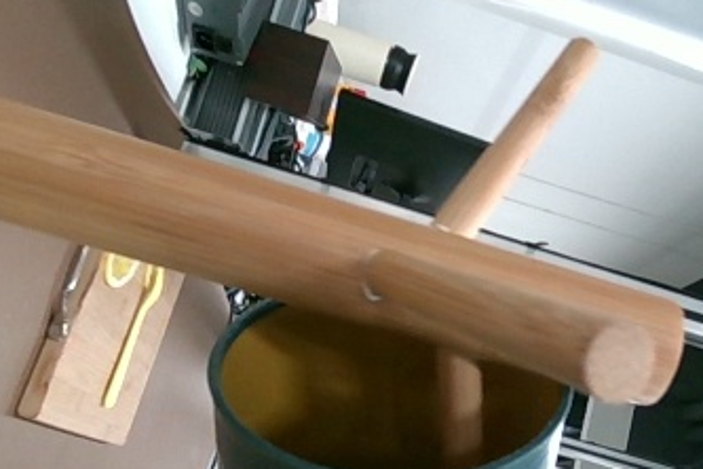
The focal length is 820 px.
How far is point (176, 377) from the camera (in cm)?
120.4
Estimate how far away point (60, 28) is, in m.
0.502
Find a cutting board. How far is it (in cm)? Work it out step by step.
Location: (72, 370)
Opposite edges: (68, 432), (120, 287)
Apparent size = √((120 − 68)² + (432 − 287)²) = 154 px
Actual size ≈ 13.3 cm
Depth = focal length × actual size ÷ apparent size = 820 × 13.3 ÷ 154 = 70.8 cm
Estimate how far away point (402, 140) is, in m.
1.304
